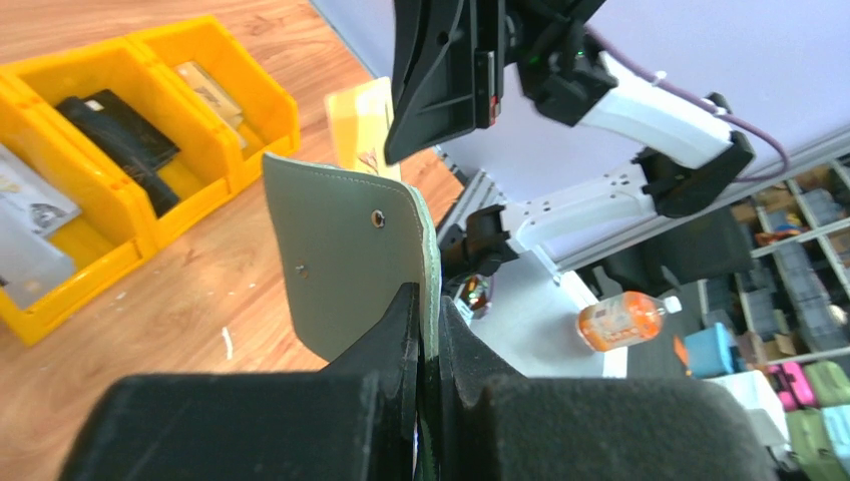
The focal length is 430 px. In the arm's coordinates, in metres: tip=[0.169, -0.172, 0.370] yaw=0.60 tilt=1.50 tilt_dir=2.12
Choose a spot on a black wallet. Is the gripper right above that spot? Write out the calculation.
Black wallet: pixel (120, 135)
Going straight down, the gripper lands at: (171, 442)
Error right in the picture ≈ -0.144 m
Error up in the picture ≈ 0.259 m
Picture right, in the arm's axes = (cos(yaw), sin(yaw)) = (cos(0.60), sin(0.60)) = (0.825, 0.565)
Picture up, in the arm's axes = (-sin(yaw), cos(yaw)) = (-0.565, 0.825)
Move = error right × picture right + error up × picture up = -0.144 × (0.825, 0.565) + 0.259 × (-0.565, 0.825) = (-0.265, 0.132) m
Target = tip + move = (0.169, -0.172) + (-0.265, 0.132) = (-0.096, -0.040) m
Distance to move = √((-0.265)² + 0.132²) = 0.296 m
Lined up (within 0.02 m)? 0.296 ≥ 0.02, so no
